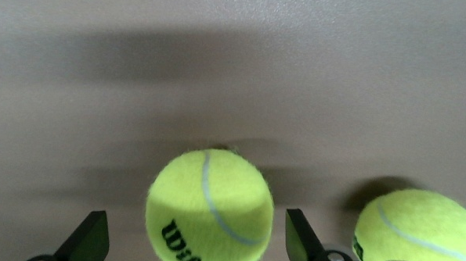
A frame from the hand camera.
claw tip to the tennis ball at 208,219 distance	1.4 in
